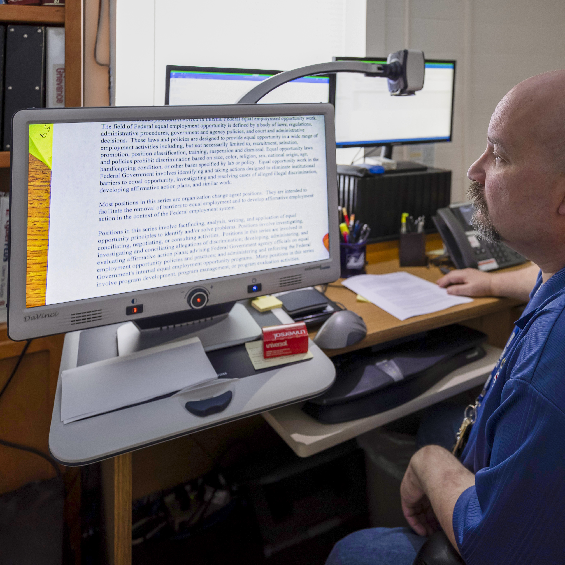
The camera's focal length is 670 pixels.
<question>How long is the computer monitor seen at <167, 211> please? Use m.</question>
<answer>Estimated 0.535 metres.</answer>
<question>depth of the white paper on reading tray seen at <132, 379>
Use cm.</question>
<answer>Estimated at 106.6 centimetres.</answer>
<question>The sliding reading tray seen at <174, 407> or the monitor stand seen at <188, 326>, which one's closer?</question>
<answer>I'd say the sliding reading tray.</answer>
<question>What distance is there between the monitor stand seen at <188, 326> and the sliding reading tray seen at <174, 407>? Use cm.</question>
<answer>I get 24.7 centimetres.</answer>
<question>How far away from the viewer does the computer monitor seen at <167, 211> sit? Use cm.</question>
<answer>109.9 centimetres.</answer>
